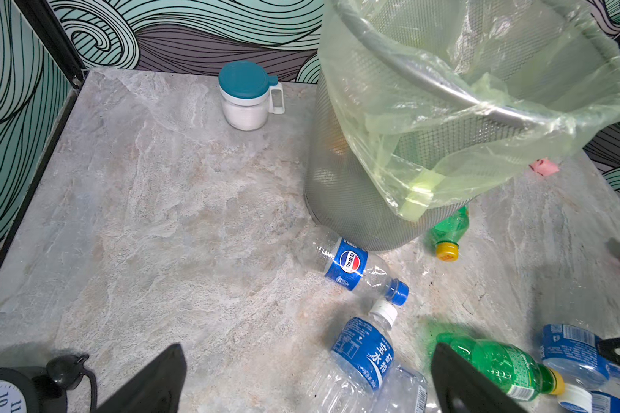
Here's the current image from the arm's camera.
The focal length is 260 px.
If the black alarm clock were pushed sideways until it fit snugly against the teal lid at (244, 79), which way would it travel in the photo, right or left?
right
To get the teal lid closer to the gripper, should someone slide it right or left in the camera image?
right
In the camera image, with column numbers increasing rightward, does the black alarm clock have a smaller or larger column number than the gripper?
smaller
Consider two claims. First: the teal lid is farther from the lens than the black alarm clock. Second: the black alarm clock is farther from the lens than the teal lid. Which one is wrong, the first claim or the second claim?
the second claim
